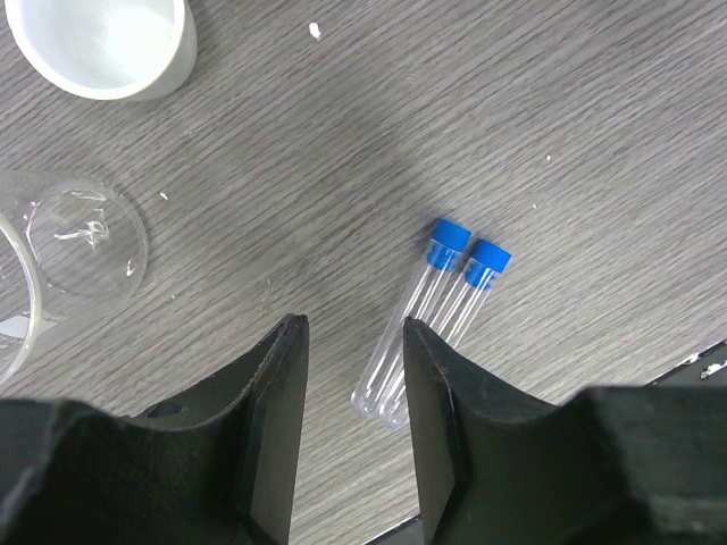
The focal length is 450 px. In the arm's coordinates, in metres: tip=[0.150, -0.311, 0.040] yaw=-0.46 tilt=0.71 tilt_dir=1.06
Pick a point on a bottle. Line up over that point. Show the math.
Bottle: pixel (427, 283)
Spot straight below the gripper: (352, 309)
Gap right in the picture ≈ 0.030 m
Gap up in the picture ≈ 0.010 m
Picture right, in the arm's axes = (cos(yaw), sin(yaw)) = (cos(-0.46), sin(-0.46)) = (0.896, -0.444)
Picture up, in the arm's axes = (-sin(yaw), cos(yaw)) = (0.444, 0.896)
Move = gap right * picture right + gap up * picture up = 0.030 * (0.896, -0.444) + 0.010 * (0.444, 0.896) = (0.031, -0.004) m
Target = tip + move = (0.150, -0.311) + (0.031, -0.004) = (0.181, -0.315) m
Distance to move = sqrt(0.031^2 + (-0.004)^2) = 0.031 m
Lined up before moving (within 0.02 m)? 0.031 >= 0.02, so no
